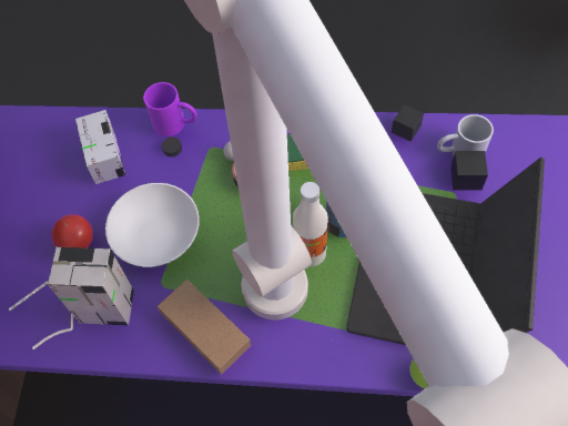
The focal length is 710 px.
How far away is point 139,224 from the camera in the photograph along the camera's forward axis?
4.510 ft

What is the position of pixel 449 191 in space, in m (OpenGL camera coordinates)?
(0.320, 0.042, -1.393)

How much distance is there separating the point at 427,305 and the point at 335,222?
0.76 meters

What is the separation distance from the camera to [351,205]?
0.56 m

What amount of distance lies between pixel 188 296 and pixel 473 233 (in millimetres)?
538

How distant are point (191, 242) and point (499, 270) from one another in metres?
0.54

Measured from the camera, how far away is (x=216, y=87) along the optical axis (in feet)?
8.02

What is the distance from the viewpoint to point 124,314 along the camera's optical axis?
125.2 centimetres

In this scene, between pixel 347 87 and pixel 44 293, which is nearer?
pixel 347 87

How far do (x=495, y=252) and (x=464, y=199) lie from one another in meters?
0.17

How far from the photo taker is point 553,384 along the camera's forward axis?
20.46 inches

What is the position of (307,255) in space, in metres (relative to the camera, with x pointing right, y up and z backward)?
(0.039, -0.070, -1.160)

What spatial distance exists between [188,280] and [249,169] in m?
0.46

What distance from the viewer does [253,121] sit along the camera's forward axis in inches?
30.80

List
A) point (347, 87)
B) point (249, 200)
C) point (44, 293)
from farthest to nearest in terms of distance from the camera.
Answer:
1. point (44, 293)
2. point (249, 200)
3. point (347, 87)

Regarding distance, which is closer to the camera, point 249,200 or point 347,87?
point 347,87

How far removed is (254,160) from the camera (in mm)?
854

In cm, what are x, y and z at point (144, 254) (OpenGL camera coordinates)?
(-26.7, -8.0, -134.2)

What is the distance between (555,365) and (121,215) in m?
0.99

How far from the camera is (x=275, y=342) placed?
1257mm

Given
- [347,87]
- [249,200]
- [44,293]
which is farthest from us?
[44,293]

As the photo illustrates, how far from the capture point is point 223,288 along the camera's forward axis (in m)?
1.31
